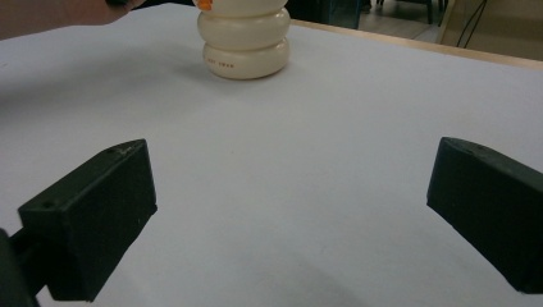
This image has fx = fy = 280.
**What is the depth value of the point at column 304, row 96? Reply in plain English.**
From the lens, the point at column 304, row 96 is about 280 millimeters away.

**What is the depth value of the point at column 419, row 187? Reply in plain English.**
From the lens, the point at column 419, row 187 is about 179 millimeters away.

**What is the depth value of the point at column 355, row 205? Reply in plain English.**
From the lens, the point at column 355, row 205 is about 170 millimeters away.

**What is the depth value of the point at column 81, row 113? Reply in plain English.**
From the lens, the point at column 81, row 113 is about 270 millimeters away.

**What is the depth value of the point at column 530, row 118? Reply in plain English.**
From the lens, the point at column 530, row 118 is about 234 millimeters away.

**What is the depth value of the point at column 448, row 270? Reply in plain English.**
From the lens, the point at column 448, row 270 is about 136 millimeters away.

